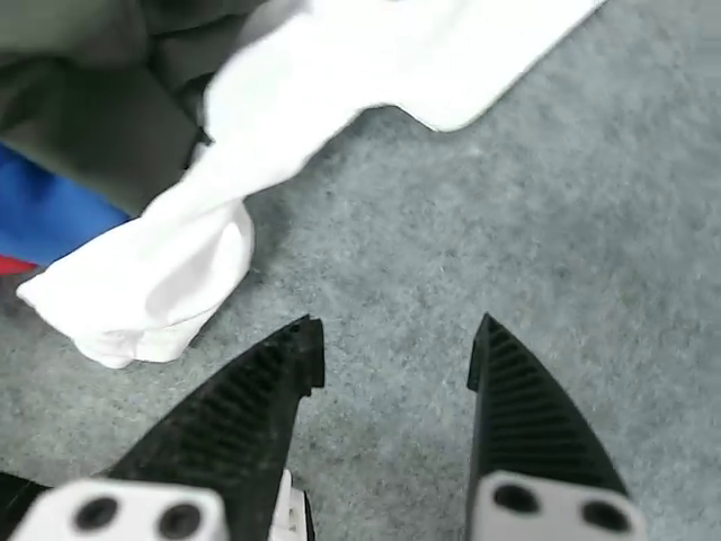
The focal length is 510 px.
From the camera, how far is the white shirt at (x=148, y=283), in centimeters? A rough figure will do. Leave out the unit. 21
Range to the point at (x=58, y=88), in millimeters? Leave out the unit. 167
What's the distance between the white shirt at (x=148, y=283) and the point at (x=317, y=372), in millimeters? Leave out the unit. 107
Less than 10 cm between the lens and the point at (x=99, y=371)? No
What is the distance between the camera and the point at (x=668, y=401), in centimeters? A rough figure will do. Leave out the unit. 29
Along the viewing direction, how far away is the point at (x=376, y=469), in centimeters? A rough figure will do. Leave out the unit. 28
